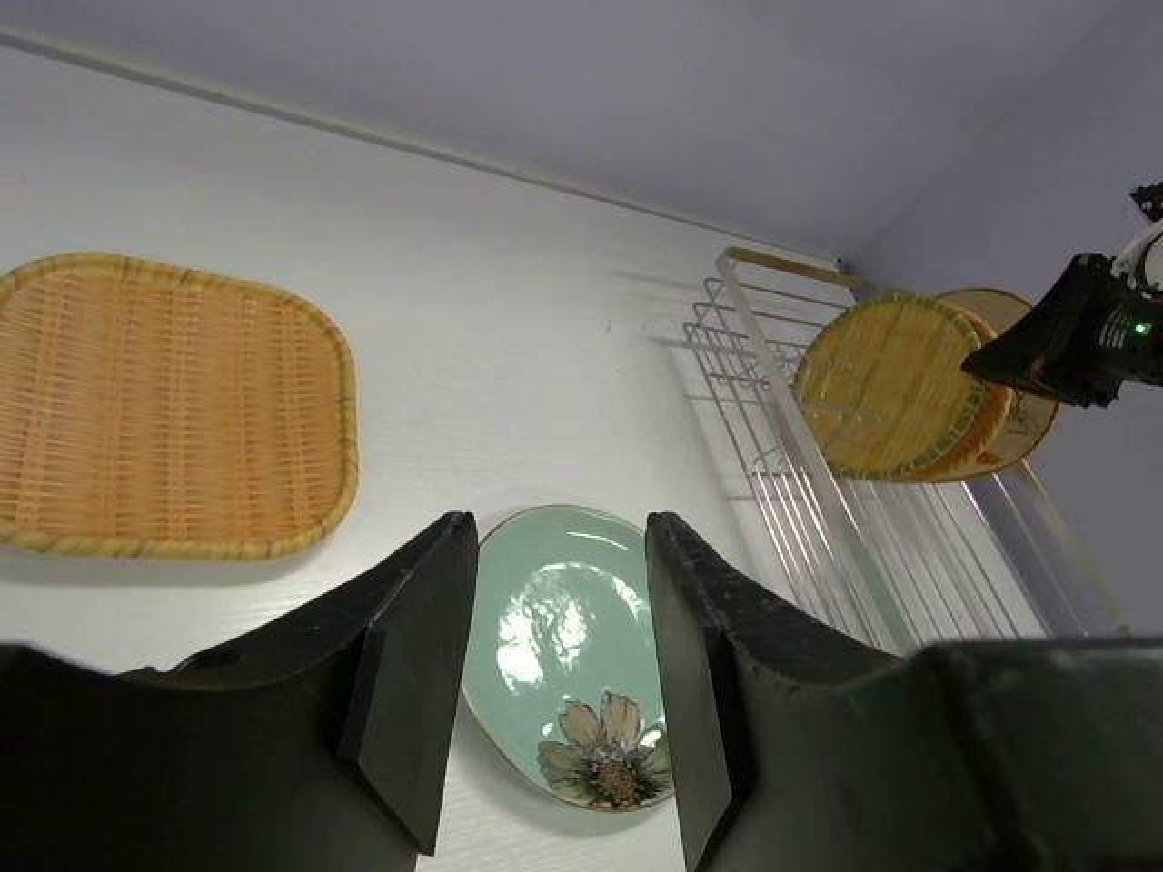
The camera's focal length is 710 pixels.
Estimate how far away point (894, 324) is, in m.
0.65
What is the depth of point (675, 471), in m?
0.60
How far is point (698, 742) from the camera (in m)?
0.08
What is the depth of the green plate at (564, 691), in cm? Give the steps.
True size ≈ 18.4 cm
Edges: (540, 507), (575, 803)
Size in the image = √((575 − 540)² + (803 − 507)²) = 298 px
Distance from the camera = focal length × true size ÷ size in the image = 710 × 18.4 ÷ 298 = 43.8 cm
